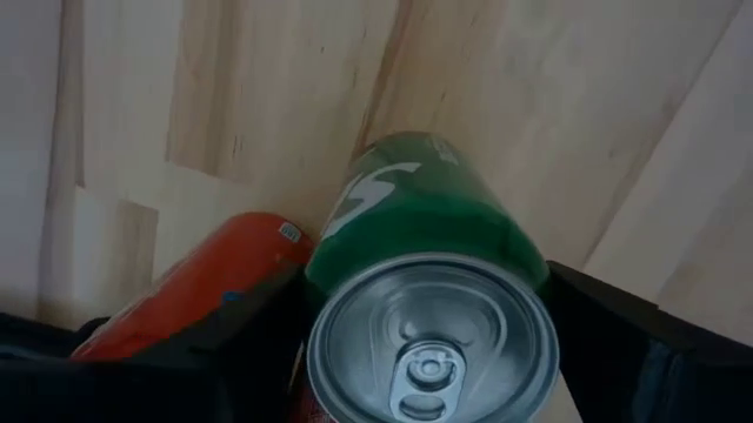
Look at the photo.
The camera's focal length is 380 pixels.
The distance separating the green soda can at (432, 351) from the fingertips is 3.2 centimeters.
